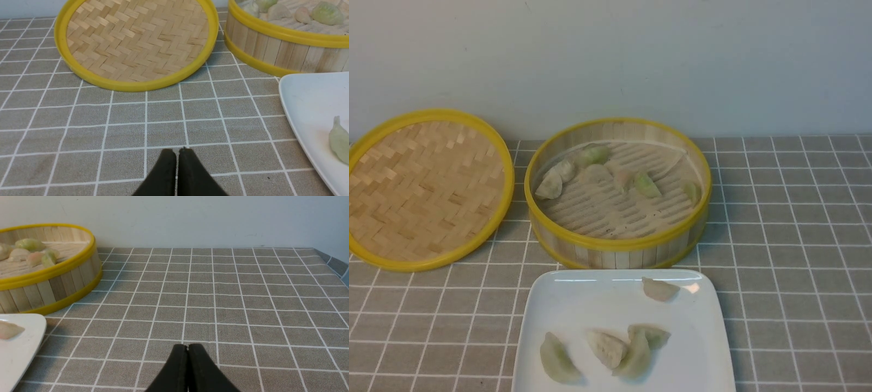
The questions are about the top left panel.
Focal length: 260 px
Q1. what depth is the plate at x=304, y=96 at
A rough figure will do.
A1. 0.34 m

Q2. Between point x=146, y=76 and point x=301, y=178, what's closest to the camera?
A2. point x=301, y=178

Q3. Report the depth value at point x=299, y=66. A rough figure will do.
A3. 0.37 m

Q4. what is distance of point x=304, y=49 to the camera
A rough figure will do.
A4. 0.35 m

Q5. Along the viewing direction, how far away is point x=299, y=46? A rough figure will do.
A5. 0.35 m

Q6. How far from point x=146, y=76 is the plate at x=304, y=96? A rough figure will do.
A6. 0.22 m

